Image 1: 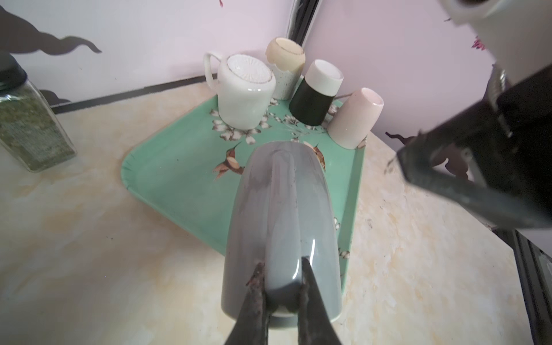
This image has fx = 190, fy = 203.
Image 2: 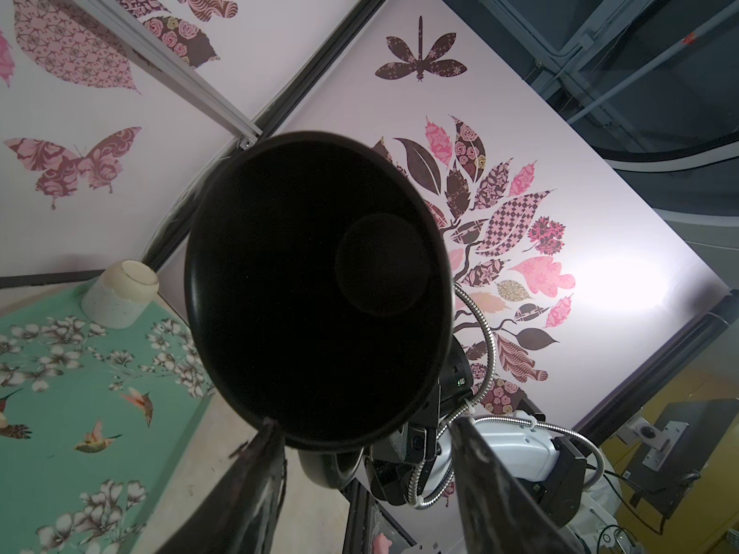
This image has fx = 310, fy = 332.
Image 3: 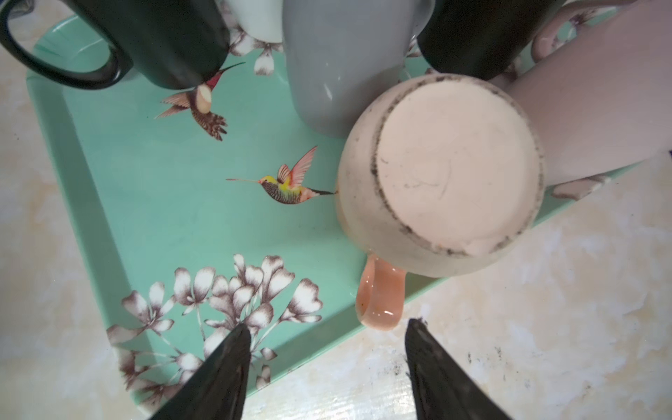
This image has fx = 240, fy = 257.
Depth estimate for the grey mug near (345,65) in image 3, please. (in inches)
The camera's distance to the grey mug near (345,65) in image 3 comes out to 4.7 inches.
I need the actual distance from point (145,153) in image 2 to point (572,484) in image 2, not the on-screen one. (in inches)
The vector from point (145,153) in image 2 to point (572,484) in image 2 has a length of 32.6 inches.
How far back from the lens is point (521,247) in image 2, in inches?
Point (521,247) in image 2 has a depth from the camera of 28.7 inches.
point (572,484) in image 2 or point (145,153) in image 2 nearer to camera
In the comparison between point (572,484) in image 2 and point (145,153) in image 2, the closer to the camera is point (572,484) in image 2.
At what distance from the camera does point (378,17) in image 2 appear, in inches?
From where the picture was taken, point (378,17) in image 2 is about 28.3 inches away.
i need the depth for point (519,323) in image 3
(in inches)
The camera sees point (519,323) in image 3 at a depth of 6.9 inches.
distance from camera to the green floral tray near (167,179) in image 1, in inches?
The camera's distance to the green floral tray near (167,179) in image 1 comes out to 9.9 inches.
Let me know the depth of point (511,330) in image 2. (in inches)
The picture puts point (511,330) in image 2 at a depth of 29.5 inches.
